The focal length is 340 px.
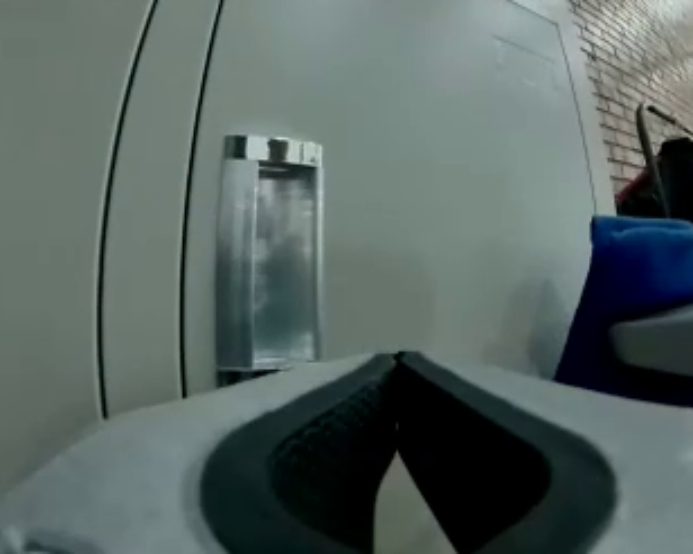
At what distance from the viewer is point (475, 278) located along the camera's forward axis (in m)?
0.172

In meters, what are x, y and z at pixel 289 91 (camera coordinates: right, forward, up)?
(-0.029, 0.141, 0.084)

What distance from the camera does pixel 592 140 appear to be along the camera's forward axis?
20.9cm

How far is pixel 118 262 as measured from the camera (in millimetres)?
123

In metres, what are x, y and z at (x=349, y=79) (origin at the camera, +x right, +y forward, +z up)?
(-0.001, 0.150, 0.097)

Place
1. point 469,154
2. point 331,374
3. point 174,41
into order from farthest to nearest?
point 469,154 > point 174,41 > point 331,374

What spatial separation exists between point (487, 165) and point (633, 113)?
1384mm

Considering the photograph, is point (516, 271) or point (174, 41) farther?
point (516, 271)

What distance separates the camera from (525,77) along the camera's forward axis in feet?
0.616

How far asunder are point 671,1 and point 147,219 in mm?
3529

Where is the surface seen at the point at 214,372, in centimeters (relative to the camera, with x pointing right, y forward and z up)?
(-5.2, 13.5, -3.9)

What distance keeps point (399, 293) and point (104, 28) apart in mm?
184

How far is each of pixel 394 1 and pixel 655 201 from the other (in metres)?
0.924

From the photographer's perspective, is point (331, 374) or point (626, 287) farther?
point (626, 287)

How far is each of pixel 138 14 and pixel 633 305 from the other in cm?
27.5

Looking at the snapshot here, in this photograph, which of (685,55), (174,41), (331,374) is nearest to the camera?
(331,374)

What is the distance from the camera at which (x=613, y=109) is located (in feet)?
2.878

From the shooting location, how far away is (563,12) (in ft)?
0.686

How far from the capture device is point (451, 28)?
16.9 centimetres

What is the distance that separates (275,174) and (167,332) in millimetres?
77

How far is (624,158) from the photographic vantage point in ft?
2.903

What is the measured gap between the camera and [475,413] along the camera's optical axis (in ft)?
0.249
